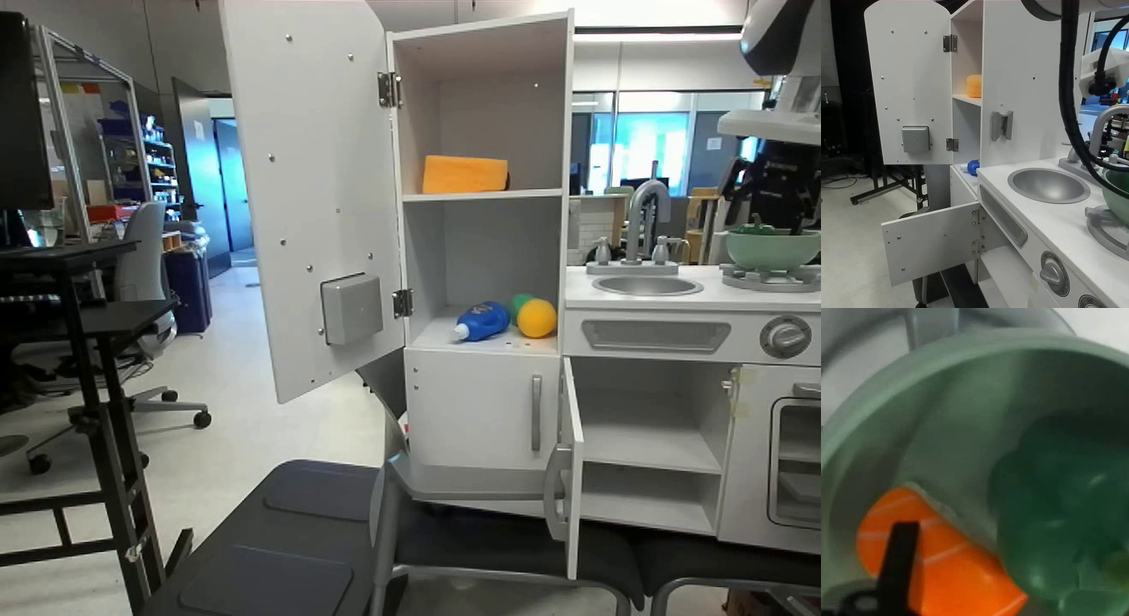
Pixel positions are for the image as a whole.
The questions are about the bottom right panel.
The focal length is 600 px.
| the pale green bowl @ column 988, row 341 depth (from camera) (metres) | 0.13 |
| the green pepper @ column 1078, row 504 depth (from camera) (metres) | 0.15 |
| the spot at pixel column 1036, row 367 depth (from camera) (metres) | 0.16 |
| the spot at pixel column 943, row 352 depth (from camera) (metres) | 0.13 |
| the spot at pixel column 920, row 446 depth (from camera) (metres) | 0.18 |
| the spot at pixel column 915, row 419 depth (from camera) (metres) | 0.17 |
